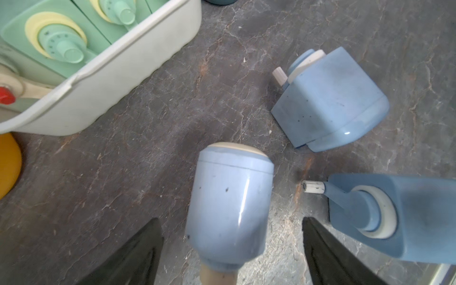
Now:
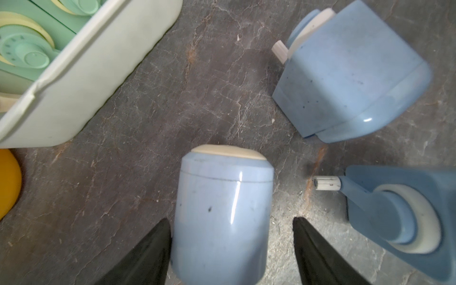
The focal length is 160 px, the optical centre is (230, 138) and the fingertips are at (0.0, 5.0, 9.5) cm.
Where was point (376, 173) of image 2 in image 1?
[352, 178]
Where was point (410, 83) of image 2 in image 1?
[375, 109]
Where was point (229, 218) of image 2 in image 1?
[242, 197]
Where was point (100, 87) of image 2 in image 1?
[121, 86]
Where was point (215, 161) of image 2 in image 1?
[233, 153]
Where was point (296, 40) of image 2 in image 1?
[296, 69]
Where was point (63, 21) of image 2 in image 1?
[98, 26]
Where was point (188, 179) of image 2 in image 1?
[208, 167]
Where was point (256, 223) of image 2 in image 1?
[260, 204]
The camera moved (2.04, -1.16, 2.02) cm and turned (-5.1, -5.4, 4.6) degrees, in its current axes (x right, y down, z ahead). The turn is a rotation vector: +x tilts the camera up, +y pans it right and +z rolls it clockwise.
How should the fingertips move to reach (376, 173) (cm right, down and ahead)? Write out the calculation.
Same point in image 1: (352, 178)
Lens distortion: small, but non-square pixels can throw off triangulation
Depth by eye ≈ 11.8 cm
Right of the camera ≈ 10.9 cm
Down from the camera ≈ 2.5 cm
Offset = (right, down, depth) − fingertips = (10.9, 2.5, 11.8) − (0.0, 5.0, 9.5) = (10.9, -2.5, 2.3) cm
Between the fingers? no
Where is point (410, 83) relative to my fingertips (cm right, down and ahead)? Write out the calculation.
Same point in image 1: (375, 109)
Lens distortion: small
Corrected for the turn = (375, 109) rotated by (5.1, 5.4, -4.6) degrees = (406, 77)
Shift in y = 77 − 83 = -6 px, too small to triangulate
Depth by eye ≈ 8.5 cm
Right of the camera ≈ 9.7 cm
Down from the camera ≈ -2.7 cm
Offset = (right, down, depth) − fingertips = (9.7, -2.7, 8.5) − (0.0, 5.0, 9.5) = (9.7, -7.7, -1.0) cm
Between the fingers? no
